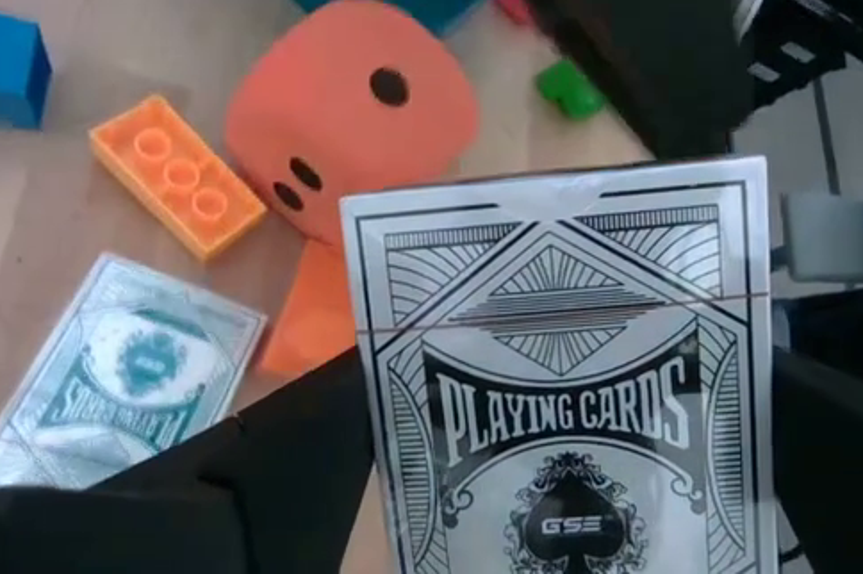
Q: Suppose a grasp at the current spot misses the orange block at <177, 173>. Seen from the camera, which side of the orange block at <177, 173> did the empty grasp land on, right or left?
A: right
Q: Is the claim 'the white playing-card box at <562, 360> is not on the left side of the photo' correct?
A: yes
